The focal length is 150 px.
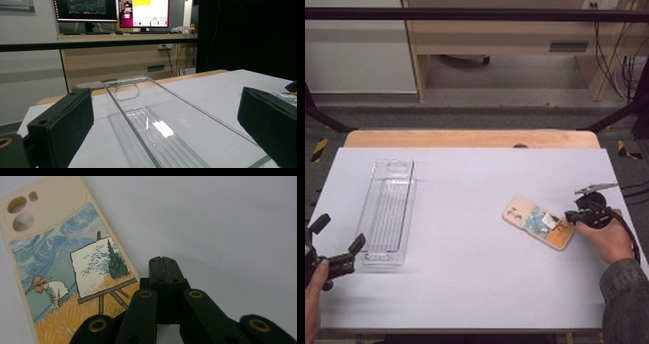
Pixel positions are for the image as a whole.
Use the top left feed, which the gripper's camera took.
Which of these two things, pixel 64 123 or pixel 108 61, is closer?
pixel 64 123

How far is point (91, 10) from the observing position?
5.232 feet

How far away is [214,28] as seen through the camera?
57.58 inches

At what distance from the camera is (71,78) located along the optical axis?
1.367 metres

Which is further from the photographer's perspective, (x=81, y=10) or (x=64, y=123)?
(x=81, y=10)

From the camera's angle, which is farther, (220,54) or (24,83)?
(220,54)

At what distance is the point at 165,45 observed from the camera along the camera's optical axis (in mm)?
1657

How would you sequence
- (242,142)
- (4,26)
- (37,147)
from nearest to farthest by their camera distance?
(37,147) < (242,142) < (4,26)

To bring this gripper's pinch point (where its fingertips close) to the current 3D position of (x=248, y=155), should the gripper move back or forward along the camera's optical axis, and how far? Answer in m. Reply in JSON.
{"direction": "forward", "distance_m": 0.041}

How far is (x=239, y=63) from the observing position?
4.956ft

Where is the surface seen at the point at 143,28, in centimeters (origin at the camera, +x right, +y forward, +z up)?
(-7.4, 194.5, 71.2)

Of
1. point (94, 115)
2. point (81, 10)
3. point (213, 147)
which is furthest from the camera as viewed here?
point (81, 10)

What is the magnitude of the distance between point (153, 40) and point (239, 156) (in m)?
1.177

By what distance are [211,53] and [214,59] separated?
0.078m

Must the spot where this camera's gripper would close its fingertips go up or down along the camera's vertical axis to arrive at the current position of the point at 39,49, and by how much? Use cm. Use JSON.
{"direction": "up", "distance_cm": 21.8}

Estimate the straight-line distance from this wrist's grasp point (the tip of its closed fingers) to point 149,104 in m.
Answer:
0.241

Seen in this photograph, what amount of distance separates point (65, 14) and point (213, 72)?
60.00 inches

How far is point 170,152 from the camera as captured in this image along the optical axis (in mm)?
229

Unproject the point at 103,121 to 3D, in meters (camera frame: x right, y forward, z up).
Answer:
(-0.095, 0.316, -0.078)

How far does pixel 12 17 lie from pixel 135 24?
1138mm

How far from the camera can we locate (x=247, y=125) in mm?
87

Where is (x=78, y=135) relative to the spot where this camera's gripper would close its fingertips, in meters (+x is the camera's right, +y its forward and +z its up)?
(-0.045, -0.039, -0.018)

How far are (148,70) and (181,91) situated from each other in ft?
4.114

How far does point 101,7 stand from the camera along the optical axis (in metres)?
1.623

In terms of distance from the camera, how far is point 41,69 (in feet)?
3.953

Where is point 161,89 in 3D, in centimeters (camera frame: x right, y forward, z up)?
(2.3, 28.5, -1.0)

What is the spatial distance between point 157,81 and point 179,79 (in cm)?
10.0
